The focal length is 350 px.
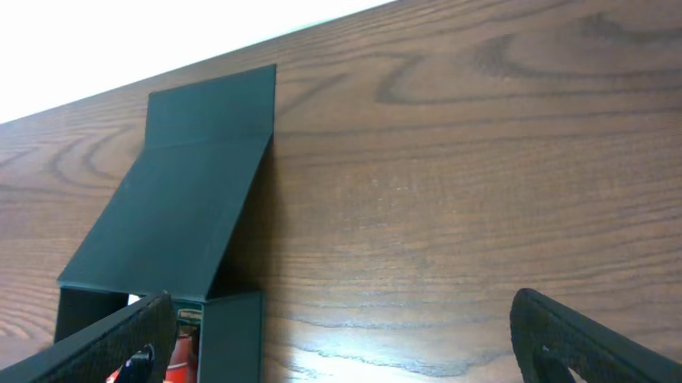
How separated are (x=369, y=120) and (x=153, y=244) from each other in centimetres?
23.8

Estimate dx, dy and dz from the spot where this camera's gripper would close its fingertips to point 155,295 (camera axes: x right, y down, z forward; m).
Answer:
(-0.047, -0.008, -0.007)

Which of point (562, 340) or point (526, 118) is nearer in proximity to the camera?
point (562, 340)

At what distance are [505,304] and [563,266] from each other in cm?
4.9

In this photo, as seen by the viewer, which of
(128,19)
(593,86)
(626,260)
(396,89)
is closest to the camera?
(626,260)

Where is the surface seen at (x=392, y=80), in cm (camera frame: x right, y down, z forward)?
(5.1, -10.2, 32.2)

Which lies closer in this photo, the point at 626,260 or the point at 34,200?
the point at 626,260

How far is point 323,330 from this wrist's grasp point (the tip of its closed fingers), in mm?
238

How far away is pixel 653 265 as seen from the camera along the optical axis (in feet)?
0.74

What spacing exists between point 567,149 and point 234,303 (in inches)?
11.71

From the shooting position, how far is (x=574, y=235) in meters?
0.25

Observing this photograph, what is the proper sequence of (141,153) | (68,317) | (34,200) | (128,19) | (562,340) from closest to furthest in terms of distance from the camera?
(562,340), (68,317), (128,19), (141,153), (34,200)

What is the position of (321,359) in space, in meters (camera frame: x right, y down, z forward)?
(-0.015, 0.153, 0.311)

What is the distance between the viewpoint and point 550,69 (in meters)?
0.27

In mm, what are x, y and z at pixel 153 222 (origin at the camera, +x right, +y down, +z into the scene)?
(-188, 34, 351)

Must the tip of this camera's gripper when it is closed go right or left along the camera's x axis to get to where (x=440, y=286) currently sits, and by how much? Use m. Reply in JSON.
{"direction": "right", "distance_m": 0.083}

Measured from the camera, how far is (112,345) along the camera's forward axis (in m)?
0.07

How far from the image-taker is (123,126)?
474mm

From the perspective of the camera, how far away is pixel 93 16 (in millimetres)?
381

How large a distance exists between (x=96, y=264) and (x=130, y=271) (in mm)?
53

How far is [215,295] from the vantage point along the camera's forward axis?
0.29m

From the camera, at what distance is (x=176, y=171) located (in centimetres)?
38.7

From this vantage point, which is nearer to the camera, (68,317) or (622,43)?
(622,43)

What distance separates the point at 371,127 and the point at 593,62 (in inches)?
7.00

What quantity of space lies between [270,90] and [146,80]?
21.3 centimetres

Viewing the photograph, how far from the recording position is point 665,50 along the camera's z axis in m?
0.24

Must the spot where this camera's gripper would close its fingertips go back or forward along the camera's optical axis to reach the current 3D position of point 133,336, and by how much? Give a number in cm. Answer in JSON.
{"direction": "back", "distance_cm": 1.7}
